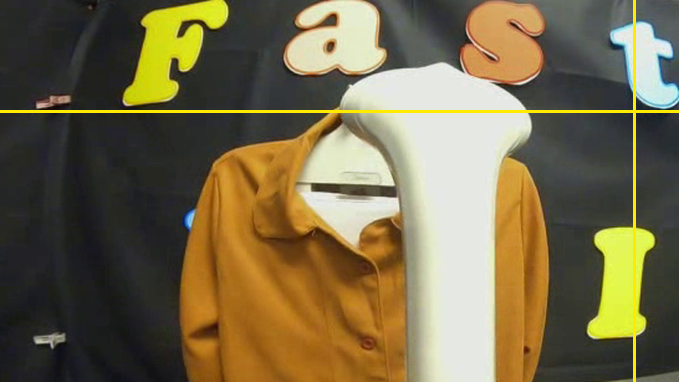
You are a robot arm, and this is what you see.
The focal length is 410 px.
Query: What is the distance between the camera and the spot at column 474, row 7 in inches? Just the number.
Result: 34.7
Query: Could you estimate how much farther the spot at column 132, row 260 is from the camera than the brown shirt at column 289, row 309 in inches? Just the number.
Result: 18.8
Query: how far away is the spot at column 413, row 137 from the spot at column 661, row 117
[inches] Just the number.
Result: 39.8
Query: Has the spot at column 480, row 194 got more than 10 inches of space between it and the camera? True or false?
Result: False
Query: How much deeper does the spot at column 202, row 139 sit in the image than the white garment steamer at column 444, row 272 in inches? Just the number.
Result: 32.0
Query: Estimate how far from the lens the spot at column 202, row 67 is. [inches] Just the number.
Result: 37.6
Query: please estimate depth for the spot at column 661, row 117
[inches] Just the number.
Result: 30.3
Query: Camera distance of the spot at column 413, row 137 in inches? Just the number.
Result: 5.3
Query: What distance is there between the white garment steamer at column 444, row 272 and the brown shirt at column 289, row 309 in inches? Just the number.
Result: 14.1
